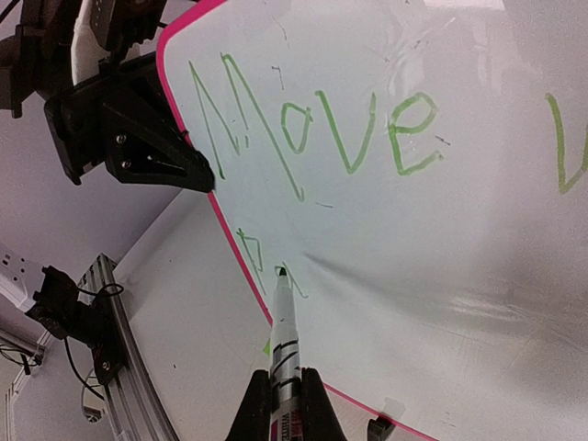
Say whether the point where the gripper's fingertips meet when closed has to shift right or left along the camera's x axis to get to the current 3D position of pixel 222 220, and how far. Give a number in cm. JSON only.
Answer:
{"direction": "left", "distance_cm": 4.1}

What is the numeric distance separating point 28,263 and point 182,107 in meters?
0.388

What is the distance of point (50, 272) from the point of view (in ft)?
1.221

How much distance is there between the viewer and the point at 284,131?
0.111 m

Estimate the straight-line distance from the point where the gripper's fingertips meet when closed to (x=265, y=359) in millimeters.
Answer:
242

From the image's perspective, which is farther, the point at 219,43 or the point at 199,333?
the point at 199,333

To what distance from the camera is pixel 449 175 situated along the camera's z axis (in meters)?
0.077

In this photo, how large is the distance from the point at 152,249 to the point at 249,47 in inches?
21.00

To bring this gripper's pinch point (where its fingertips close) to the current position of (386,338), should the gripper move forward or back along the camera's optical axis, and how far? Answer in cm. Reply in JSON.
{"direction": "forward", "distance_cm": 4.7}

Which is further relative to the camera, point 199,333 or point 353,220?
point 199,333

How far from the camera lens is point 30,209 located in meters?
0.476

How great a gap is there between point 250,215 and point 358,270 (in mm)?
63

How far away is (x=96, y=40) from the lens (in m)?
0.139

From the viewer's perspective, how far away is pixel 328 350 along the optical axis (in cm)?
19.4

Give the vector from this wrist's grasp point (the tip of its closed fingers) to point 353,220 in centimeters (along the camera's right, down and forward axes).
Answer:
(2.1, -5.2, 1.9)

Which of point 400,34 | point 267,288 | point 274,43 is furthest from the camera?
point 267,288

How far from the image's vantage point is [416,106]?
73 mm

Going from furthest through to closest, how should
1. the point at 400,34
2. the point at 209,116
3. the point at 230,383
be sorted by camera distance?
the point at 230,383 → the point at 209,116 → the point at 400,34

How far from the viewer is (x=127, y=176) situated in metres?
0.185

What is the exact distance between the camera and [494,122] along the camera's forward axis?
6.1 cm

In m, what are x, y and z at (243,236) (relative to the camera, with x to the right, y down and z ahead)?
(-0.025, 0.009, 0.181)

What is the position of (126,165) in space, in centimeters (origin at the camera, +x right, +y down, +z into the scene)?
(-10.1, -3.5, 17.9)

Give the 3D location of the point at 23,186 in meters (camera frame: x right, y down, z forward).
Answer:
(-0.499, -0.066, 0.453)

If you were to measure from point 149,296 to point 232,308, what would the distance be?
0.623 feet

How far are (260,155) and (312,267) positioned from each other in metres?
0.058

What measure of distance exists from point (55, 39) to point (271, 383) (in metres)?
0.247
